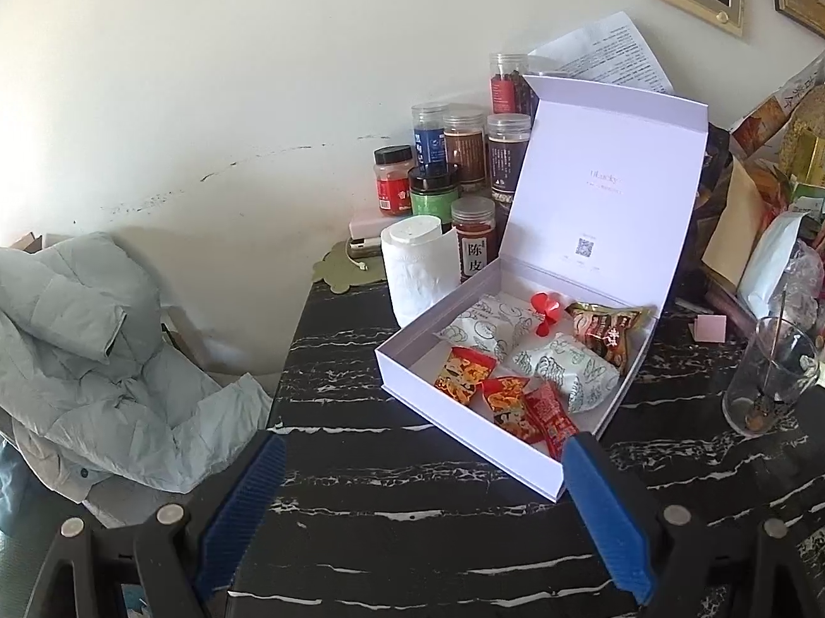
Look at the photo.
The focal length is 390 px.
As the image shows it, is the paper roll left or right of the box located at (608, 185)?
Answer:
Left
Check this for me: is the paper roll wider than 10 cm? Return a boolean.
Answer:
False
